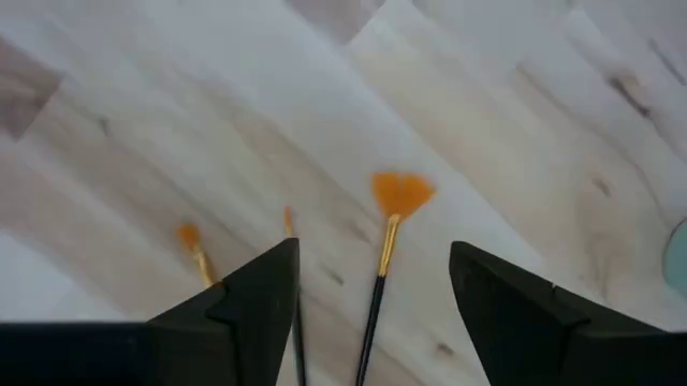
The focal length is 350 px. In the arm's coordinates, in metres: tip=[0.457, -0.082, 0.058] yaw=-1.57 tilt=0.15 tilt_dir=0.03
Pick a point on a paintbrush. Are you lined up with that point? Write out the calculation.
Paintbrush: pixel (404, 192)
Where the gripper would land: (366, 203)
Error right in the image ≈ 0.018 m
Error up in the image ≈ 0.006 m
Image right, in the arm's axes = (cos(yaw), sin(yaw)) = (cos(-1.57), sin(-1.57)) = (0.001, -1.000)
Image up, in the arm's axes = (-sin(yaw), cos(yaw)) = (1.000, 0.001)
Move = error right × image right + error up × image up = 0.018 × (0.001, -1.000) + 0.006 × (1.000, 0.001) = (0.006, -0.018) m
Target = tip + move = (0.457, -0.082) + (0.006, -0.018) = (0.463, -0.100) m
Distance to move = √(0.006² + (-0.018)²) = 0.019 m
Lined up (within 0.02 m)? 0.019 < 0.02, so yes
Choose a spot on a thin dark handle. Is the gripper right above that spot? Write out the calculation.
Thin dark handle: pixel (378, 293)
Where the gripper would land: (366, 203)
Error right in the image ≈ 0.007 m
Error up in the image ≈ -0.049 m
Image right, in the arm's axes = (cos(yaw), sin(yaw)) = (cos(-1.57), sin(-1.57)) = (0.001, -1.000)
Image up, in the arm's axes = (-sin(yaw), cos(yaw)) = (1.000, 0.001)
Move = error right × image right + error up × image up = 0.007 × (0.001, -1.000) + (-0.049) × (1.000, 0.001) = (-0.049, -0.007) m
Target = tip + move = (0.457, -0.082) + (-0.049, -0.007) = (0.408, -0.089) m
Distance to move = √((-0.049)² + (-0.007)²) = 0.049 m
Lined up (within 0.02 m)? 0.049 ≥ 0.02, so no
